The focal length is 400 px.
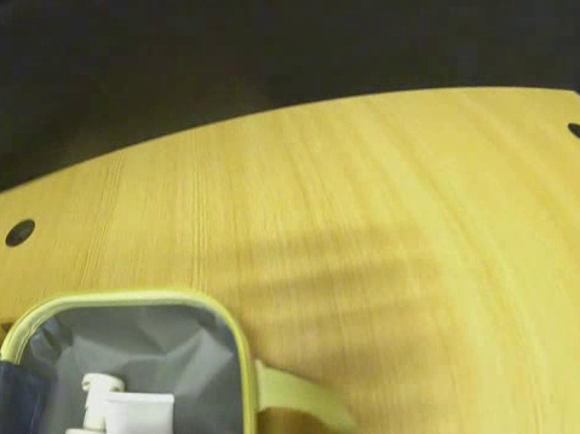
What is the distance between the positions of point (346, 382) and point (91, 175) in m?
0.45

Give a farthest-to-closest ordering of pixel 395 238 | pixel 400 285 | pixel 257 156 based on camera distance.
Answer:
pixel 257 156 → pixel 395 238 → pixel 400 285

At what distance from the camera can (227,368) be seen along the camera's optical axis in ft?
0.88

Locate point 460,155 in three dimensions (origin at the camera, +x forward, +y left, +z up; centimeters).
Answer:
(45.2, -22.0, 9.5)

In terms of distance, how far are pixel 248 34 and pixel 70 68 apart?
0.20 meters

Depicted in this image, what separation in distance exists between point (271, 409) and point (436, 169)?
34.4 centimetres

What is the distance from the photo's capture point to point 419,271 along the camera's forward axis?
0.34 meters

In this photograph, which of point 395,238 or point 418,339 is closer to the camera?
point 418,339

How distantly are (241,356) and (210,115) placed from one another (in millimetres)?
364

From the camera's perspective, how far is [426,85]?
49.5 centimetres

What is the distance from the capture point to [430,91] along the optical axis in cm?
55.0

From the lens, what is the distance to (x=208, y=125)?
498 mm

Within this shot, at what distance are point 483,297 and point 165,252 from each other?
1.055 ft

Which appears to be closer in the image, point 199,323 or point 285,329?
point 199,323

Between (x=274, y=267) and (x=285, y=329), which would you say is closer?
(x=285, y=329)

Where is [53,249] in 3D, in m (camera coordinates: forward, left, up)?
(0.410, 0.284, -0.038)

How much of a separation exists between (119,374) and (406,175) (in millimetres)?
377

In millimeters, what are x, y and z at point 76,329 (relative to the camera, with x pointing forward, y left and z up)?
(283, 180, -108)

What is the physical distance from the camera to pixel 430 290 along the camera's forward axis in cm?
33.0

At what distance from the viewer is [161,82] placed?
42.4 centimetres

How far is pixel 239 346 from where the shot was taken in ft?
0.75

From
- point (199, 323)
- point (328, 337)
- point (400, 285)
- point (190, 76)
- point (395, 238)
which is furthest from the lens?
point (190, 76)

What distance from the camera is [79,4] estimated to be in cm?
30.6
